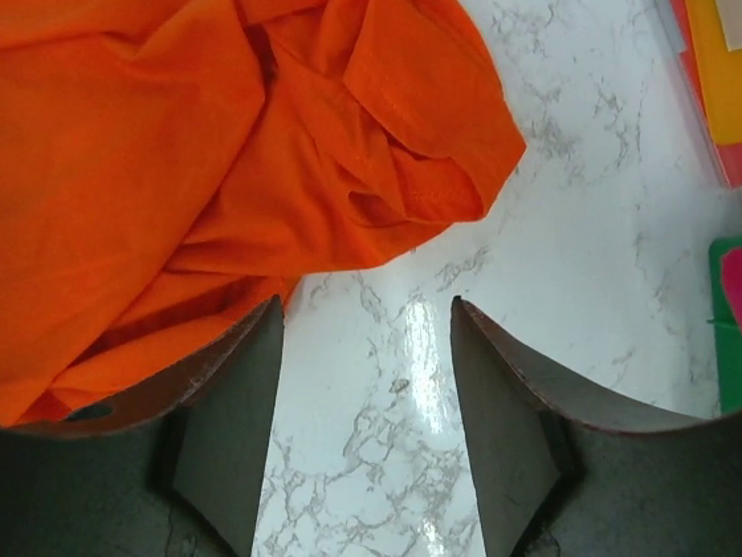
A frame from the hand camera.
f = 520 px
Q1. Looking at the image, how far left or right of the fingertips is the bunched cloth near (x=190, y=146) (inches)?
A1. Left: 3.9 inches.

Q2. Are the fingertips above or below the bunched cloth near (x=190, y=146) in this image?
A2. Below.

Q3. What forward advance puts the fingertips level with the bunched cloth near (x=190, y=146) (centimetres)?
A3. 14.9 centimetres.

